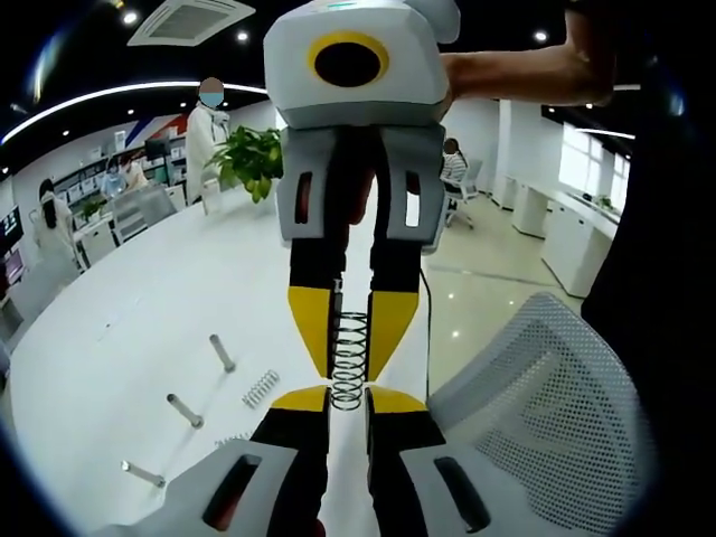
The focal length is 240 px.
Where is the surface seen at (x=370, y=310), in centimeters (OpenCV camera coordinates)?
(0.8, 1.4, 10.3)

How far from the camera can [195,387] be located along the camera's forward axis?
0.225 metres

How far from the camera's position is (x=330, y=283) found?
0.343 feet

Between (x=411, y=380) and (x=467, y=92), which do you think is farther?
(x=411, y=380)

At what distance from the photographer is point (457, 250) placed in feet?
7.767

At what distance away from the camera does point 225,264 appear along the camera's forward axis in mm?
483

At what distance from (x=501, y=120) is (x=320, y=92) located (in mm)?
5373

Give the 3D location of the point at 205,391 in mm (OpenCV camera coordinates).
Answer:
(-179, 136, 225)

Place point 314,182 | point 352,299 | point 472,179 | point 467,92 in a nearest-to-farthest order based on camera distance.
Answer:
point 314,182
point 467,92
point 352,299
point 472,179

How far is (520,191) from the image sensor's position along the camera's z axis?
106.97 inches

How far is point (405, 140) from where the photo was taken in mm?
98

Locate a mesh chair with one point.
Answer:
[537,404]

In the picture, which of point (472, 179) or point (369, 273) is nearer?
point (369, 273)

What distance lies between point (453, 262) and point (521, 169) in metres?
3.368

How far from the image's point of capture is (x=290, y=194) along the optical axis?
0.106 metres

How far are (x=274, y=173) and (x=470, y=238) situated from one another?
2588mm

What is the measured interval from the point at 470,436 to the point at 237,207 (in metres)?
1.057

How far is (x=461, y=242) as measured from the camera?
2545 mm

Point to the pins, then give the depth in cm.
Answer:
(222, 352), 23.9 cm
